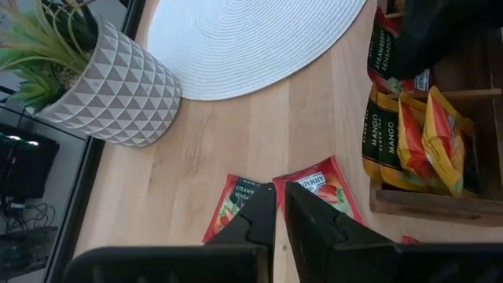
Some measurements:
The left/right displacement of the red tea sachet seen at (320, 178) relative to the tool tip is 0.051 metres to the right.
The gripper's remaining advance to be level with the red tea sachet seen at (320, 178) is 0.114 metres.
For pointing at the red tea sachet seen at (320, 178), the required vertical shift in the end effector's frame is down.
